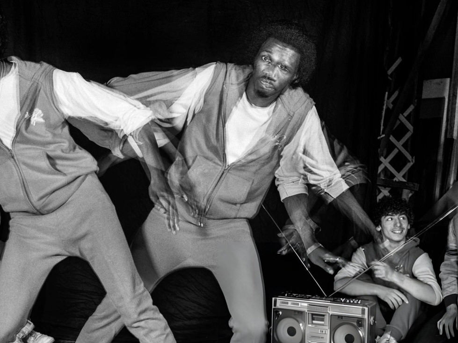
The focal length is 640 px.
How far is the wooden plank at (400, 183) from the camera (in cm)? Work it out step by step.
Edges: (376, 181), (418, 187)
Actual span ≈ 29.9 cm
Span in the image = sqrt((418 - 376)^2 + (187 - 181)^2) = 42 px
Depth = focal length * actual span / span in the image = 640 * 29.9 / 42 = 455.6 cm
